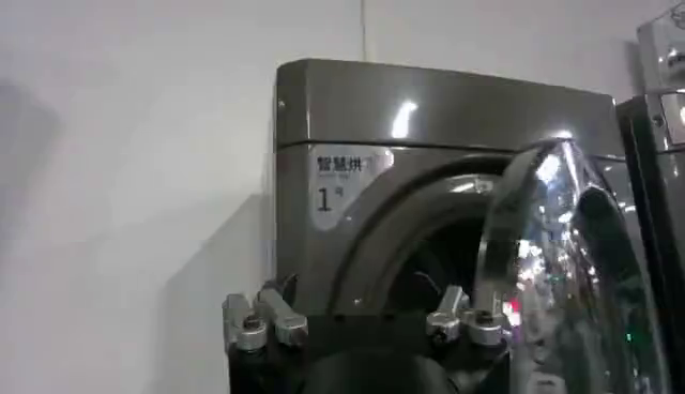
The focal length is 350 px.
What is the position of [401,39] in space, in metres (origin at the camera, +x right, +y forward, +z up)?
(0.257, 1.549, 0.714)

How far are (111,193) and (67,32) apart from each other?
56.2 centimetres

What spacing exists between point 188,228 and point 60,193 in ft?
1.233

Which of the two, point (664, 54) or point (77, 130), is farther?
point (664, 54)

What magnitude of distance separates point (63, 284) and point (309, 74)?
3.230 feet

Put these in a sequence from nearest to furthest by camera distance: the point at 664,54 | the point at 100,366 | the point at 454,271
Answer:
the point at 454,271
the point at 100,366
the point at 664,54

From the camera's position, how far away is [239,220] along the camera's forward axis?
118.0 centimetres

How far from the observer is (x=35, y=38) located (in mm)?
1116

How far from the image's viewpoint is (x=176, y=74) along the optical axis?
1.219 metres

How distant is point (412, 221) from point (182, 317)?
86.3cm

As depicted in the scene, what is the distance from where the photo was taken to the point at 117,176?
1.097 metres

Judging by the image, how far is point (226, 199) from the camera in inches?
46.46

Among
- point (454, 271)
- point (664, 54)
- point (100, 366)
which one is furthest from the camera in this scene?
point (664, 54)

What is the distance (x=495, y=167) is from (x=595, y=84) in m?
1.786

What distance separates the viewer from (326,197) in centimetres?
49.5

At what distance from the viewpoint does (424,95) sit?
55.9cm

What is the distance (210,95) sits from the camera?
4.063ft

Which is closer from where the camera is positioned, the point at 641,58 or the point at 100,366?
the point at 100,366

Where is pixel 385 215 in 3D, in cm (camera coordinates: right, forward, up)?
(6.2, 51.4, -2.1)

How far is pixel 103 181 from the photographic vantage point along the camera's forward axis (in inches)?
42.66

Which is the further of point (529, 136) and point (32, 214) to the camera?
point (32, 214)

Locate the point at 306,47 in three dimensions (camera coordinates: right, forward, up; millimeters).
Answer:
(-145, 1390, 607)

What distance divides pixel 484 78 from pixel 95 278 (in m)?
1.139
